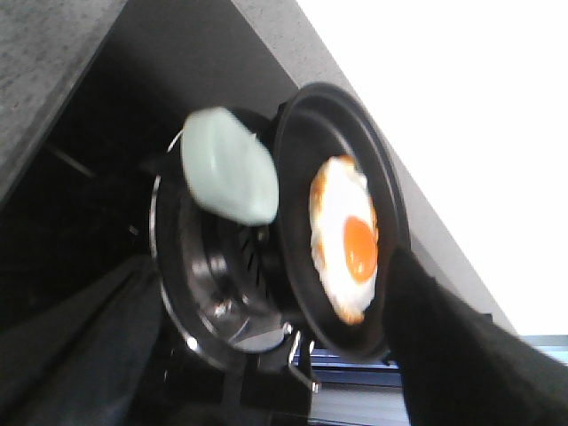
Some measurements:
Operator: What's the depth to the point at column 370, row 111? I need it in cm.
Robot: Looks like 56.9 cm.
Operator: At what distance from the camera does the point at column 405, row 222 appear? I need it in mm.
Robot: 344 mm or so.
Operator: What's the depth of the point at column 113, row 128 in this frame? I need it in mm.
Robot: About 245 mm from the camera.
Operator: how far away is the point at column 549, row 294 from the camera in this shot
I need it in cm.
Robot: Its depth is about 90.5 cm.
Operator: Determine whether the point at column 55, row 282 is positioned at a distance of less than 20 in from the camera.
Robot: yes
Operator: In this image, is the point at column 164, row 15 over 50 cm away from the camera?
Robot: no
